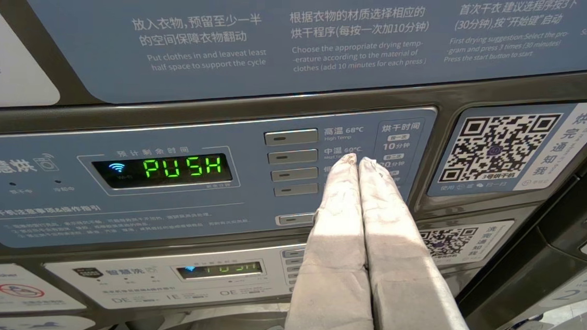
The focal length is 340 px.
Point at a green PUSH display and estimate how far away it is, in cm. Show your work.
Location: (183, 167)
Opposite edges: (100, 175), (229, 167)
Apparent size = √((229 - 100)² + (175 - 167)²) = 129 px
Physical size ≈ 7.0 cm
Depth = focal length × physical size / apparent size = 340 × 7.0 / 129 = 18.4 cm
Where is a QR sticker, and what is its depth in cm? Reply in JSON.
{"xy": [495, 148], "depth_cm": 22.4}
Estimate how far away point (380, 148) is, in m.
0.200
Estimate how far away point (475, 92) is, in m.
0.179
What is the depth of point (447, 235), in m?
0.319
